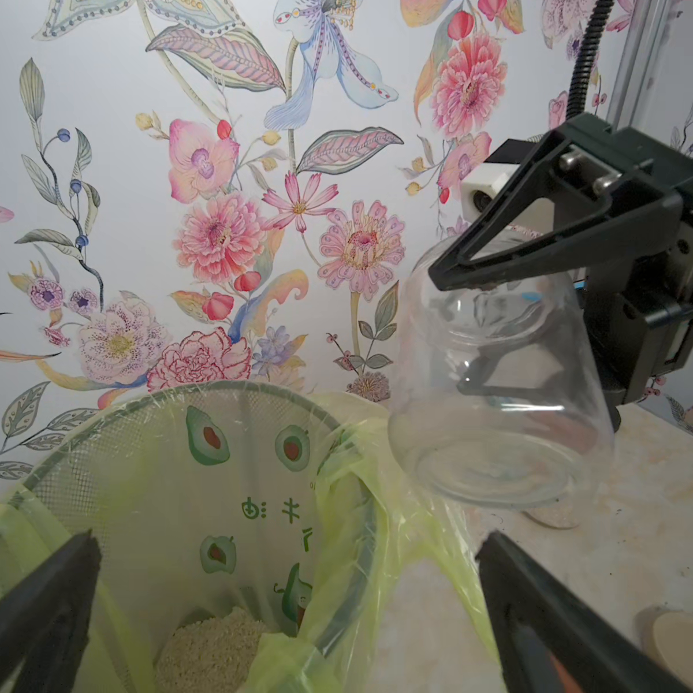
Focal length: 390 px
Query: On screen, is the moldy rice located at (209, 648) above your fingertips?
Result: No.
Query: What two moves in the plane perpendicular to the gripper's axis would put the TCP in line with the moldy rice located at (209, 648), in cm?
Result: It's 7.8 cm to the left and 33.2 cm down.
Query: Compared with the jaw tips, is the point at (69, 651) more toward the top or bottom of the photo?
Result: The point at (69, 651) is nearer the bottom of the photo than the jaw tips.
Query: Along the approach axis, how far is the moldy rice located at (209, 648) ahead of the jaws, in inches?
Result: Looks like 5.7 in.
